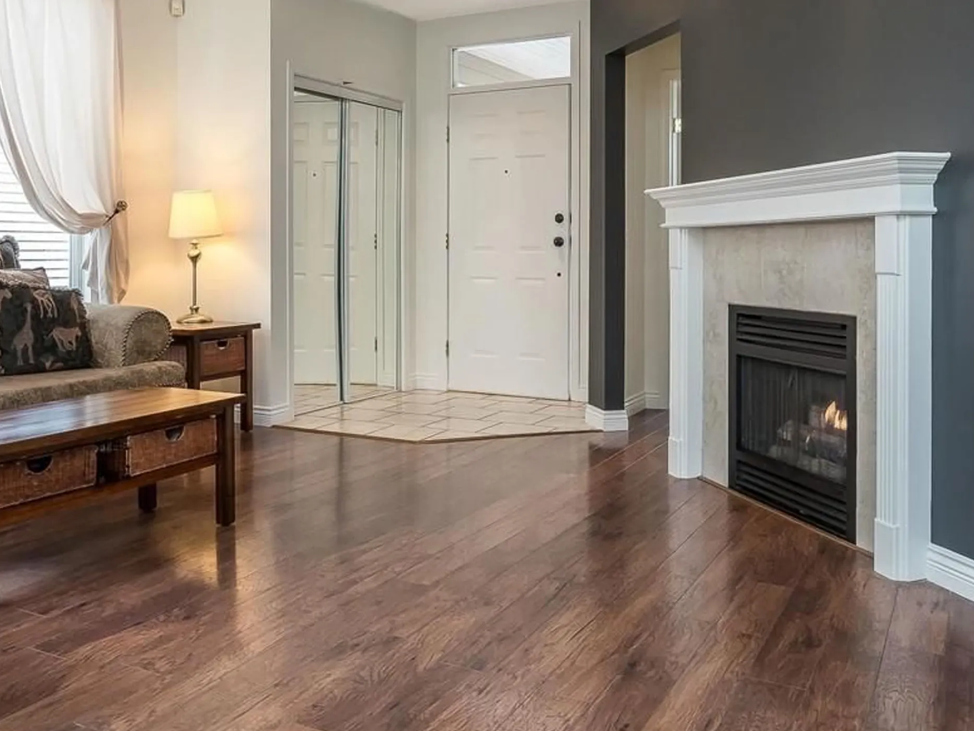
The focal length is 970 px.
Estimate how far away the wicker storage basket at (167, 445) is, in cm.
320.7
